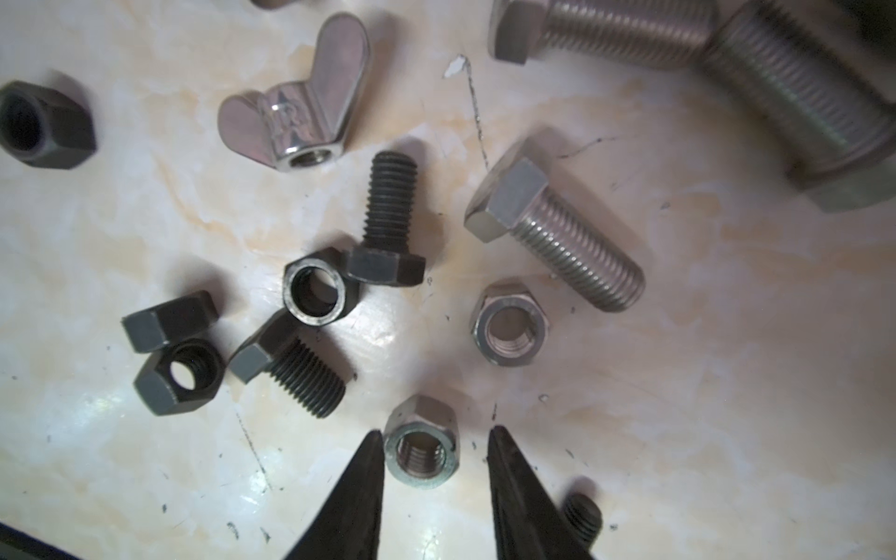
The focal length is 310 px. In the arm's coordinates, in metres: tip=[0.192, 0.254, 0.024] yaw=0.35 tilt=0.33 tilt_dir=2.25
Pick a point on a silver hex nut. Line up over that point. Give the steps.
Silver hex nut: pixel (423, 445)
Where the gripper would land: (442, 440)
Error right in the picture ≈ -0.007 m
Error up in the picture ≈ -0.006 m
Picture right, in the arm's axes = (cos(yaw), sin(yaw)) = (cos(0.35), sin(0.35)) = (0.939, 0.343)
Picture up, in the arm's axes = (-sin(yaw), cos(yaw)) = (-0.343, 0.939)
Move = error right * picture right + error up * picture up = -0.007 * (0.939, 0.343) + (-0.006) * (-0.343, 0.939) = (-0.005, -0.008) m
Target = tip + move = (0.192, 0.254) + (-0.005, -0.008) = (0.187, 0.246) m
Distance to move = sqrt((-0.005)^2 + (-0.008)^2) = 0.009 m
Lined up to begin with (within 0.02 m)? 0.009 < 0.02, so yes
